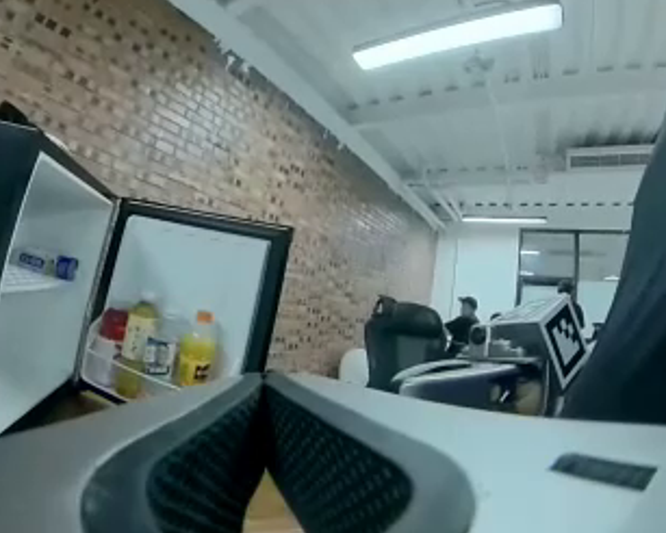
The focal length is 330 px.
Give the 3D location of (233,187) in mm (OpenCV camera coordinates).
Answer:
(-607, -485, 1908)

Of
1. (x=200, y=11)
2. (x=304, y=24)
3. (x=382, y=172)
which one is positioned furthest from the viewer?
(x=382, y=172)

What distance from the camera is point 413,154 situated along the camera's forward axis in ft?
12.936

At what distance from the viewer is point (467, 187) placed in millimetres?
4264

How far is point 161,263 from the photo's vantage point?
2.151ft

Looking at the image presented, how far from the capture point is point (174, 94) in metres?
1.451

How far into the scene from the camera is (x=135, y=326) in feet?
1.883

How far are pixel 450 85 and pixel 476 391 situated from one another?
3006mm

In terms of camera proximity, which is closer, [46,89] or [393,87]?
[46,89]

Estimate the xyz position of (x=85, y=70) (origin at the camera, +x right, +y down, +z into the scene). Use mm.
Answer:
(-1089, -872, 1026)

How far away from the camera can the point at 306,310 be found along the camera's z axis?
2771 millimetres

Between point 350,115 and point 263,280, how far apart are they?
2.894m

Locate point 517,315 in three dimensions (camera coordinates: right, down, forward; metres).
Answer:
(0.188, 0.053, 0.333)

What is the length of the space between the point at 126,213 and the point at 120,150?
904mm

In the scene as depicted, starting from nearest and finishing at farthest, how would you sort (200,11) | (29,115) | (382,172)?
(29,115), (200,11), (382,172)

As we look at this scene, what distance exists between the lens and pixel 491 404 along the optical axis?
271 mm

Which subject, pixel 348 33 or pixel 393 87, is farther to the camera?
pixel 393 87

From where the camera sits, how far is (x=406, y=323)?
1839 millimetres

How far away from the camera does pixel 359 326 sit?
11.970 ft

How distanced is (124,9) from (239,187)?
4.051ft

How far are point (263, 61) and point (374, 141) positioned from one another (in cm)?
186.7

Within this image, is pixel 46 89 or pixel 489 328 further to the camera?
pixel 46 89

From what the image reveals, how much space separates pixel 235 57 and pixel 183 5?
473 millimetres
